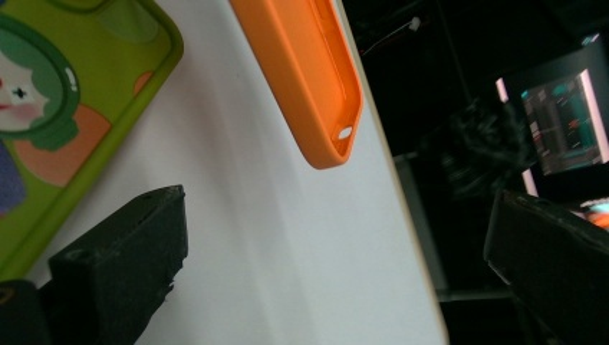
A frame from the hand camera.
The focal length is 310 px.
Query: Distance of the spot at [211, 45] from the lens, in inches? Answer in JSON.
Result: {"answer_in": 7.5}
Query: Determine the distance from the spot at [536, 117] to the spot at [285, 270]. Measure in inches. Answer in JSON.
Result: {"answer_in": 63.0}
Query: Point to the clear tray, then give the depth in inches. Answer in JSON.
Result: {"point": null, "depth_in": null}
